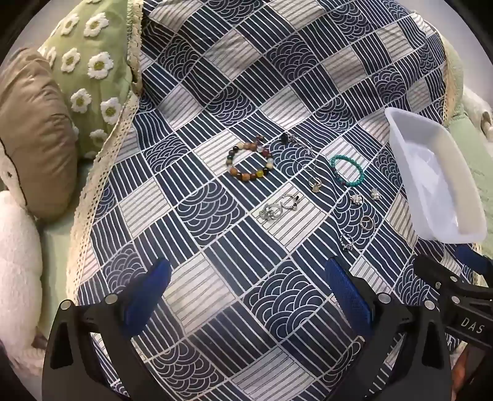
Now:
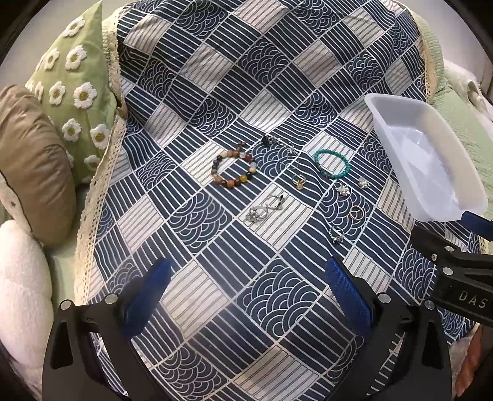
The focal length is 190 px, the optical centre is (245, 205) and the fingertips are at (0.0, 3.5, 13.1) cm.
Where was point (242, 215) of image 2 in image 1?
[255, 211]
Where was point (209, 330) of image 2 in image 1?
[212, 327]
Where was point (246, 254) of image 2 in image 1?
[257, 252]
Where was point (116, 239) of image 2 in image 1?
[117, 222]
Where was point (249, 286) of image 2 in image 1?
[257, 286]
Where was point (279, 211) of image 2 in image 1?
[293, 212]
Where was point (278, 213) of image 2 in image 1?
[292, 214]
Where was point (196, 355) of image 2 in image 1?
[195, 352]
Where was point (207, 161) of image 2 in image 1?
[222, 151]
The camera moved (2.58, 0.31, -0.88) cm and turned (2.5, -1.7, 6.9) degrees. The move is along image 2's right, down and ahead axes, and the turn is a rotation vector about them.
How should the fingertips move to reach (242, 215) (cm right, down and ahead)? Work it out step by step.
In image 1: (255, 211)
Lens distortion: small
With the camera's turn undone = (255, 211) rotated by (-2.5, 1.7, -6.9) degrees = (262, 218)
Parallax in x = 262 - 242 = 20 px
Pixels from centre = 262 - 245 = 17 px
Depth = (focal length * move right - pixels from centre * move ahead) / parallax = (190 * 2.58 - 17 * (-0.88)) / 20 = (490.2 - (-14.96)) / 20 = 505.16 / 20 = 25.3 cm
Right of the camera = (x - centre x) * depth / focal length = (242 - 245) * 25.3 / 190 = -0.4 cm
Down from the camera = (y - centre y) * depth / focal length = (215 - 205) * 25.3 / 190 = 1.3 cm
From the fingertips = (right, down, depth) - fingertips = (-0.4, 1.3, 25.3) - (0.0, 3.5, 13.1) = (-0.4, -2.2, 12.2) cm
Between the fingers? no
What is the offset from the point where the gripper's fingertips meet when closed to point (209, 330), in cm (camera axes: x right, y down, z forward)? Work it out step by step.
In image 1: (212, 327)
Lens distortion: too large to triangulate
Depth by eye: about 18.1 cm
Right of the camera: about -4.1 cm
Down from the camera: about 14.3 cm
From the fingertips = (right, down, depth) - fingertips = (-4.1, 14.3, 18.1) - (0.0, 3.5, 13.1) = (-4.1, 10.8, 5.0) cm
Between the fingers? no
